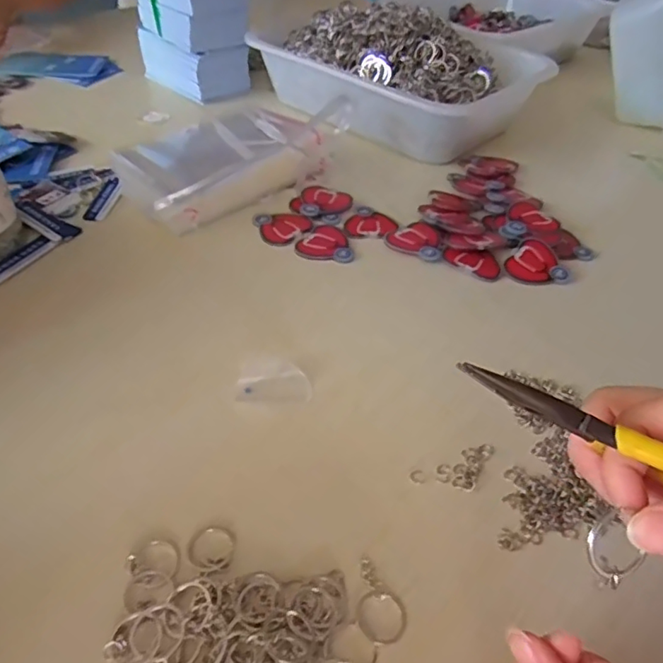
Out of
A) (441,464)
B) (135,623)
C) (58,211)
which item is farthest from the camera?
(58,211)

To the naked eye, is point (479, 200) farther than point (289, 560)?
Yes

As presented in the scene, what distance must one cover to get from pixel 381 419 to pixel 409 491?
0.053 metres

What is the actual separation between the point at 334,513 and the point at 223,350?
14.5 cm

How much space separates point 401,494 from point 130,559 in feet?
0.489

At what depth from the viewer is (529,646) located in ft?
0.656

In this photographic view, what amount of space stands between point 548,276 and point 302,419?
255mm

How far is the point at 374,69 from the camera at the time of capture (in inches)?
23.69

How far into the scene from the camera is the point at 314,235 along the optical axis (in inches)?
19.52

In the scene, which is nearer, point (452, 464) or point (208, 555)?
point (208, 555)

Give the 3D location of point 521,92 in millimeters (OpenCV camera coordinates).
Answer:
(204, -256, 586)

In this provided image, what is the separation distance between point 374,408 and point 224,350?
0.116m

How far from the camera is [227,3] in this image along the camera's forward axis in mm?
644

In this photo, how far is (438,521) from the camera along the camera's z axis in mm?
305

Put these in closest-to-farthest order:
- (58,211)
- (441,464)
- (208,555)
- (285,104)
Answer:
(208,555)
(441,464)
(58,211)
(285,104)

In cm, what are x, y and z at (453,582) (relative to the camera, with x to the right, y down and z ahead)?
(6.3, 13.1, 28.4)

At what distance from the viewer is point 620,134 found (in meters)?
0.697

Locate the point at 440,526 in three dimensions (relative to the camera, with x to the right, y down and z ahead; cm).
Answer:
(6.1, 10.8, 30.3)

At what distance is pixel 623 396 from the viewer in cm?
22.0

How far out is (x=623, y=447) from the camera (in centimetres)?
18.8

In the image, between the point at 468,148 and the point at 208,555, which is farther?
the point at 468,148

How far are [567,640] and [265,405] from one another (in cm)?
21.3

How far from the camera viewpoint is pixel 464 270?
46.3cm
